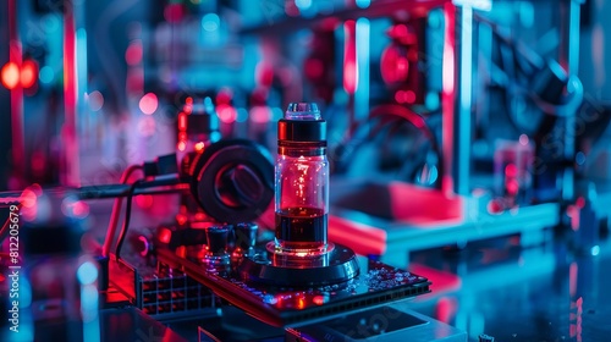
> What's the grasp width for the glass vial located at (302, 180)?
About 2.4 cm
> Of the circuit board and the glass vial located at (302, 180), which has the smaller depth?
The circuit board
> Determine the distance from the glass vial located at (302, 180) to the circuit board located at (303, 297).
About 8.4 cm
